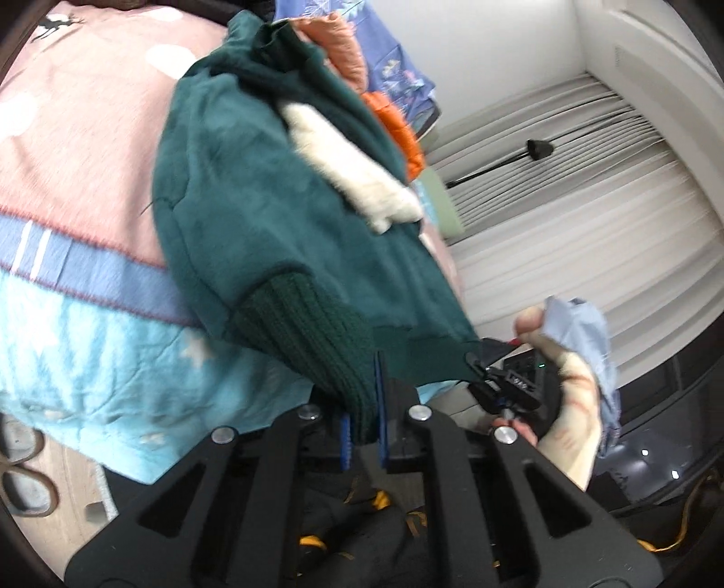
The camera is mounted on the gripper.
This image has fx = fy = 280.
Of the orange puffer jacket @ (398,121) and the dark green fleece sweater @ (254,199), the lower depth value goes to the dark green fleece sweater.
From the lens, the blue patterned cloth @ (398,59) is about 108.5 centimetres away.
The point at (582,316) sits 62.4 centimetres from the camera.
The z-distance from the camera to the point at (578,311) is 63.6 centimetres.
